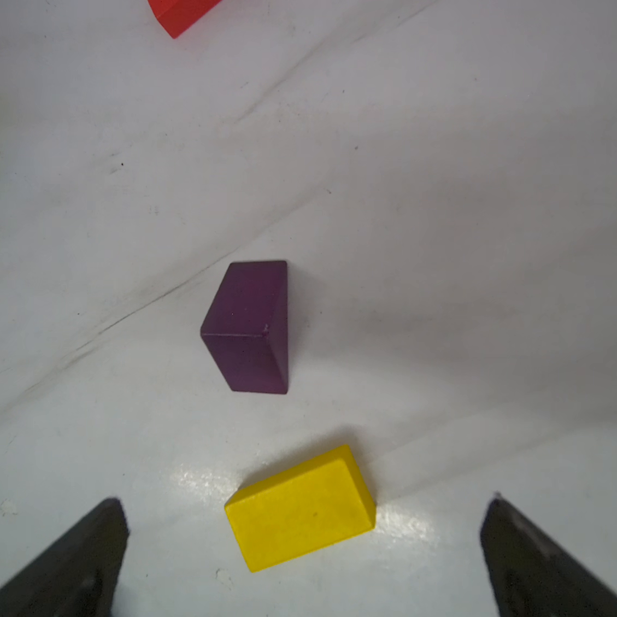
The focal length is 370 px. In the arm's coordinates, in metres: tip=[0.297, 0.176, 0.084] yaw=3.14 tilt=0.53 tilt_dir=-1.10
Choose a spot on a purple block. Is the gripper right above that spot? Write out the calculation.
Purple block: pixel (246, 319)
Where the gripper would land: (340, 429)
Gap right in the image ≈ -0.034 m
Gap up in the image ≈ 0.046 m
Image right, in the arm's axes = (cos(yaw), sin(yaw)) = (cos(3.14), sin(3.14)) = (-1.000, 0.002)
Image up, in the arm's axes = (-sin(yaw), cos(yaw)) = (-0.002, -1.000)
Move = gap right * image right + gap up * image up = -0.034 * (-1.000, 0.002) + 0.046 * (-0.002, -1.000) = (0.034, -0.046) m
New position = tip + move = (0.297, 0.176) + (0.034, -0.046) = (0.331, 0.130) m
Length of the move = sqrt(0.034^2 + (-0.046)^2) = 0.057 m
Lined up (within 0.02 m)? 0.057 >= 0.02, so no
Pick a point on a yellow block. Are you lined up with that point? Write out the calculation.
Yellow block: pixel (301, 511)
Where the gripper would land: (340, 429)
Gap right in the image ≈ -0.014 m
Gap up in the image ≈ -0.029 m
Image right, in the arm's axes = (cos(yaw), sin(yaw)) = (cos(3.14), sin(3.14)) = (-1.000, 0.002)
Image up, in the arm's axes = (-sin(yaw), cos(yaw)) = (-0.002, -1.000)
Move = gap right * image right + gap up * image up = -0.014 * (-1.000, 0.002) + (-0.029) * (-0.002, -1.000) = (0.014, 0.029) m
New position = tip + move = (0.297, 0.176) + (0.014, 0.029) = (0.311, 0.205) m
Length of the move = sqrt(0.014^2 + 0.029^2) = 0.032 m
Lined up (within 0.02 m)? 0.032 >= 0.02, so no
